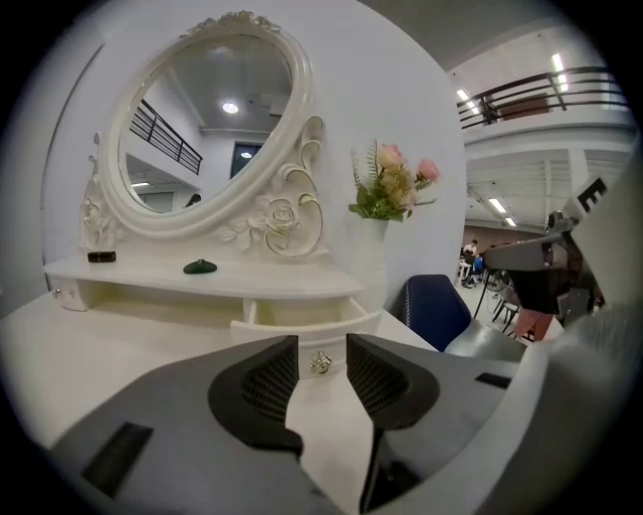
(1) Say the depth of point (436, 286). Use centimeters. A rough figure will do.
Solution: 49 centimeters.
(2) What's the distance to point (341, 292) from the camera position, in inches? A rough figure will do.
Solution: 8 inches.
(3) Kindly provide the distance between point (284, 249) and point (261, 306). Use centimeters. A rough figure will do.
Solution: 14 centimeters.
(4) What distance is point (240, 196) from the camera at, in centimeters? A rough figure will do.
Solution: 25 centimeters.
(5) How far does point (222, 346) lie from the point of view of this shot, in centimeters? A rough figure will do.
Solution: 18 centimeters.
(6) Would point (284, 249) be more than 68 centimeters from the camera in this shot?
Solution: No.
